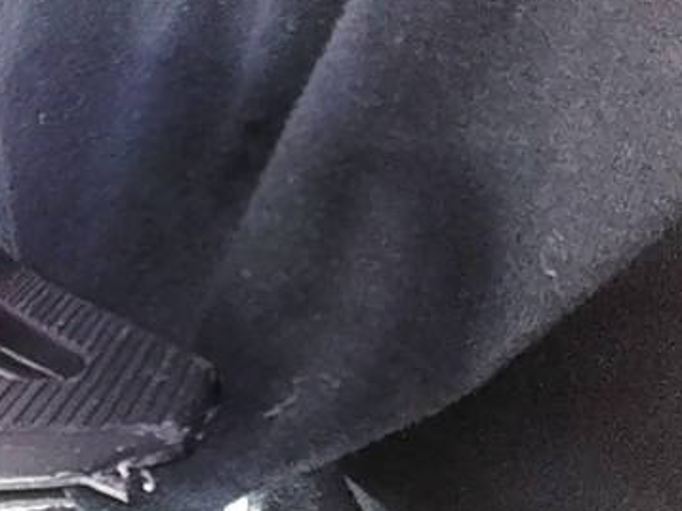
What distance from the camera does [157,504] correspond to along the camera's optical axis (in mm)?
65

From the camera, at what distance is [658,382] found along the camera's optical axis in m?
0.08

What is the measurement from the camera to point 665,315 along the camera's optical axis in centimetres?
7.6

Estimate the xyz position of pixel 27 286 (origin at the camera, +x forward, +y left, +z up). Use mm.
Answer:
(83, 43, -4)

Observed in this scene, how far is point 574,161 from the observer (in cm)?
7.5

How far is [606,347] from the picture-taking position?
8.2 centimetres

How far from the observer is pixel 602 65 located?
71 millimetres

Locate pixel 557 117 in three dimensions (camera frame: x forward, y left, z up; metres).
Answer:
(0.075, -0.026, 0.016)

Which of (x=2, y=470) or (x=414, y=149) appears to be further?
(x=414, y=149)

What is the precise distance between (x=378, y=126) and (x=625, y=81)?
0.03m

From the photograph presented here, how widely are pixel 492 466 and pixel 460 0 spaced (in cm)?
6.5

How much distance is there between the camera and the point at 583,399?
8.4cm

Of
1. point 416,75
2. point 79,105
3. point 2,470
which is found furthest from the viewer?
point 79,105

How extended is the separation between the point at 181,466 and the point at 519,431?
0.162ft

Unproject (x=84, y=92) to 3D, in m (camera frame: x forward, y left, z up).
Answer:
(0.121, 0.051, 0.033)

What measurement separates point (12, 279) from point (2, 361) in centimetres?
1.2

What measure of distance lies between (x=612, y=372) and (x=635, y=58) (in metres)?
0.04

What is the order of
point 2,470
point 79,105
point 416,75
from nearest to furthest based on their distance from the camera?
point 2,470, point 416,75, point 79,105

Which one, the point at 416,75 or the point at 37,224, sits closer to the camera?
the point at 416,75

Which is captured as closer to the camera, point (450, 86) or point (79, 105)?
point (450, 86)

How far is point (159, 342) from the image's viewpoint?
0.256ft

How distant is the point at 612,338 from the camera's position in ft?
0.27

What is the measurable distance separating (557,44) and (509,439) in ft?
0.18
